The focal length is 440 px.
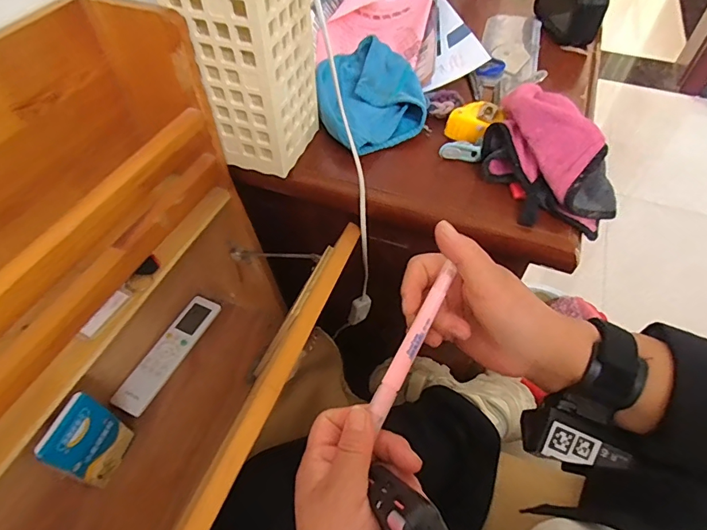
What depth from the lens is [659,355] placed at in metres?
0.291

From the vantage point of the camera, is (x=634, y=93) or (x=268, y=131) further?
(x=634, y=93)

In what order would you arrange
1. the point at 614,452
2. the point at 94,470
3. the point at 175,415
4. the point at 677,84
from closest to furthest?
the point at 614,452 < the point at 94,470 < the point at 175,415 < the point at 677,84

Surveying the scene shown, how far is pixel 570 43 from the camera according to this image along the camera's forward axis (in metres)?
0.676

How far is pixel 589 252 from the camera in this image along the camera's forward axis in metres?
1.360

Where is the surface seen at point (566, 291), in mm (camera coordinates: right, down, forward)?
(655, 81, 1367)

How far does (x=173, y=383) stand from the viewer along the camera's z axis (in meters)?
0.643

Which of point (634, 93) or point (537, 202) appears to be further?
point (634, 93)

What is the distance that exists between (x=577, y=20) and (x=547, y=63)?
0.066 metres

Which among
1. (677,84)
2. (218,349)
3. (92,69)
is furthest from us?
(677,84)

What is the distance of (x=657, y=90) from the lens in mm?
1912

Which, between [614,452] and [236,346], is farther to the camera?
[236,346]

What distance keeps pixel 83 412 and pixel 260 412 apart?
9.82 inches

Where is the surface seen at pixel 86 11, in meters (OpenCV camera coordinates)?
(-0.234, -0.222, 0.390)

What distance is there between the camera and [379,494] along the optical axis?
25.4 centimetres

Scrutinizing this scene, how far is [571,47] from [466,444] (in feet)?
1.966

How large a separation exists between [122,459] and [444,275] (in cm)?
49.8

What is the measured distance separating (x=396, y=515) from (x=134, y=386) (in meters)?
0.508

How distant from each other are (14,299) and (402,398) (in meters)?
0.510

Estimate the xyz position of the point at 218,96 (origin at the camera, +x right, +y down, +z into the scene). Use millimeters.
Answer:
(-132, -166, 438)

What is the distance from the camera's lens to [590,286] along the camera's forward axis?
1.361 metres

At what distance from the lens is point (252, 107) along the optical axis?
436 millimetres

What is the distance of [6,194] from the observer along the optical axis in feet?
1.313
